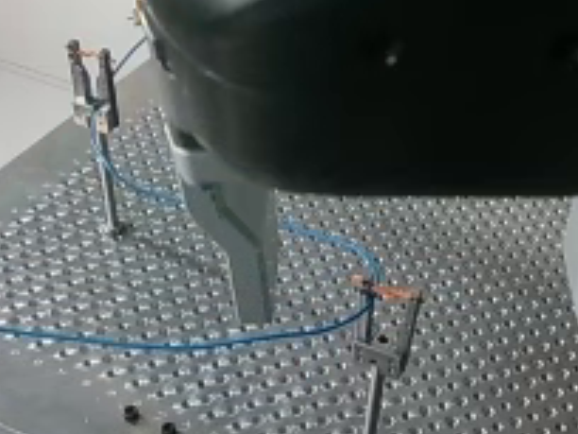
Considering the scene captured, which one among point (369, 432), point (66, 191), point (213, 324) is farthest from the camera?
point (66, 191)

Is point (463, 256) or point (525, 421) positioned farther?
point (463, 256)

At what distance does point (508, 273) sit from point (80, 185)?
0.380 m

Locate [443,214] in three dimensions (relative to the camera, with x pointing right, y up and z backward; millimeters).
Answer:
(138, 3, -762)

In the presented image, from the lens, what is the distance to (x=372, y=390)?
504mm

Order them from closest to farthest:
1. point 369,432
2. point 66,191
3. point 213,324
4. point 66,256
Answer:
point 369,432 → point 213,324 → point 66,256 → point 66,191

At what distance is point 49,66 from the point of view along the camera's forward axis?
2.133 meters

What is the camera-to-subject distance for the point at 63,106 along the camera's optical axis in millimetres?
2102

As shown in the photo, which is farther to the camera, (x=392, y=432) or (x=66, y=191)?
(x=66, y=191)

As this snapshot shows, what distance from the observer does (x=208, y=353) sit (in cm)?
63.3

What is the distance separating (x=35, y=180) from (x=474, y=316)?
1.319 feet

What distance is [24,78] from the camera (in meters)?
2.188

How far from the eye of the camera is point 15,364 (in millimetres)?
620

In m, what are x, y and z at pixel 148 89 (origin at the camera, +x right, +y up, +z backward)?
(-0.143, 0.130, -0.906)

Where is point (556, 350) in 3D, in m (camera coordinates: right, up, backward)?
(0.204, -0.101, -0.639)

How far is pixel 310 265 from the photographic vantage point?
27.82 inches

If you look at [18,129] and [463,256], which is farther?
[18,129]

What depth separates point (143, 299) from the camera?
0.673m

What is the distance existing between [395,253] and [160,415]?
0.803 ft

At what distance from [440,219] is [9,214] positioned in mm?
367

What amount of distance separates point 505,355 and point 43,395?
33.2 centimetres

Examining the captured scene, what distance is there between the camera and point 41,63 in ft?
7.028

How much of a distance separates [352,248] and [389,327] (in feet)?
0.296
